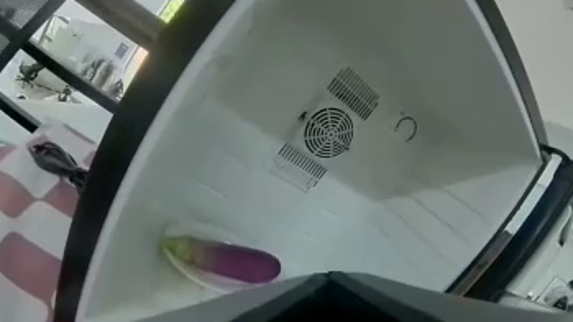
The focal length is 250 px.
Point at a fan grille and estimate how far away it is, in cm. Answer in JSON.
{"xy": [327, 135], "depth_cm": 40.6}
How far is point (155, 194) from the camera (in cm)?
34.6
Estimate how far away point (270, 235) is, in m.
0.443
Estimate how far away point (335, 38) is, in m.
0.352
